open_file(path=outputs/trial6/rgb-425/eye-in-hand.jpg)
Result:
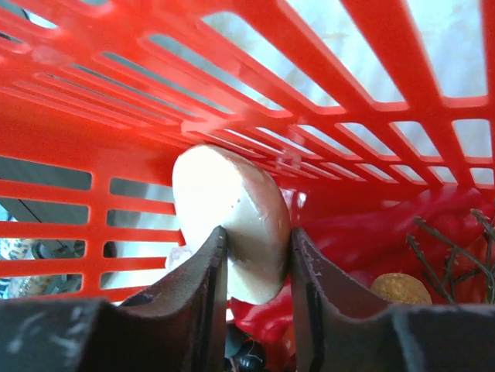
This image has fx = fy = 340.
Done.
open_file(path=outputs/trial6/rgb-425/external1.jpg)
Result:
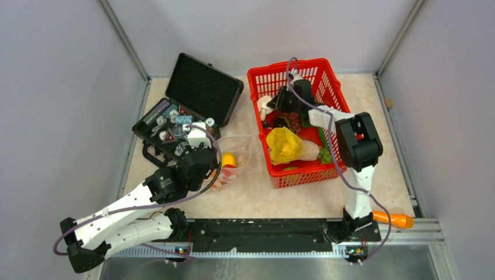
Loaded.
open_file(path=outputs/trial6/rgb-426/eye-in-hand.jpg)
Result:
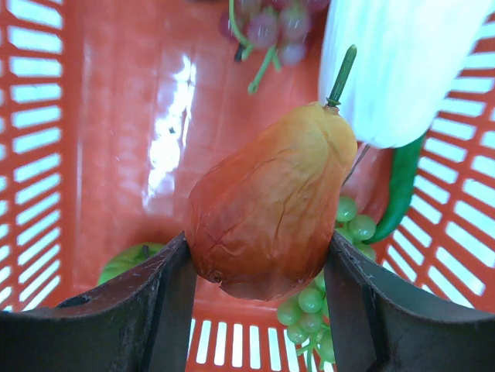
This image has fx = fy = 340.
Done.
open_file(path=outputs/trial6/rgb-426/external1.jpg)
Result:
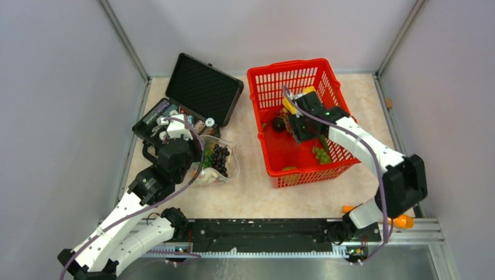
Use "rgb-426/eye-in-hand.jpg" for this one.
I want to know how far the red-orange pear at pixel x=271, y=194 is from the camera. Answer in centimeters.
From the lens, the red-orange pear at pixel x=271, y=194 is about 11.4 cm away.
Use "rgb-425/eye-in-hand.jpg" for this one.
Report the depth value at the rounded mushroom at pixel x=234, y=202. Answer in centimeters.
The range from the camera to the rounded mushroom at pixel x=234, y=202 is 12.8 cm.
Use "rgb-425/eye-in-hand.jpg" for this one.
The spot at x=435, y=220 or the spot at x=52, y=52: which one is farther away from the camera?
As for the spot at x=435, y=220 and the spot at x=52, y=52, the farther away is the spot at x=435, y=220.
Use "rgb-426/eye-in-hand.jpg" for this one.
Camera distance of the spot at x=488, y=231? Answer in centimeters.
Along the camera's viewing axis, the spot at x=488, y=231 is 17.6 cm out.
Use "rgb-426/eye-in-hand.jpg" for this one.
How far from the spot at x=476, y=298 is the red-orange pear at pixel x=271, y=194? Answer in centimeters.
The distance separating the red-orange pear at pixel x=271, y=194 and the spot at x=476, y=298 is roughly 15.2 cm.
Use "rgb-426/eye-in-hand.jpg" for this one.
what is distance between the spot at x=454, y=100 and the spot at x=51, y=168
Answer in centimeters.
In the real scene, the spot at x=454, y=100 and the spot at x=51, y=168 are separated by 27.3 cm, point to point.
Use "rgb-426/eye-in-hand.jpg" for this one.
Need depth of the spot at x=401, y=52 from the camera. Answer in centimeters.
The z-distance from the camera to the spot at x=401, y=52 is 15.5 cm.
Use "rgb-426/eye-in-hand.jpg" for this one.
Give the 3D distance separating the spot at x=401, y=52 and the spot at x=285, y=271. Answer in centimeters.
The straight-line distance between the spot at x=401, y=52 and the spot at x=285, y=271 is 11.8 cm.
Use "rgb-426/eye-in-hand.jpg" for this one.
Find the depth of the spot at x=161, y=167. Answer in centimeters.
Along the camera's viewing axis, the spot at x=161, y=167 is 26.0 cm out.
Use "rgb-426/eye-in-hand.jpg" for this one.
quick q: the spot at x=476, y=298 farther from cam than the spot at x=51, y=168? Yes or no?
no
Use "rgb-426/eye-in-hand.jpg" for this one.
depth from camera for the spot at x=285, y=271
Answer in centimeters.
From the lens, the spot at x=285, y=271 is about 11.9 cm away.
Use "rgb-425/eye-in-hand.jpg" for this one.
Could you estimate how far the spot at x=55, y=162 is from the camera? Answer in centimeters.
The distance between the lens and the spot at x=55, y=162 is 13.6 cm.
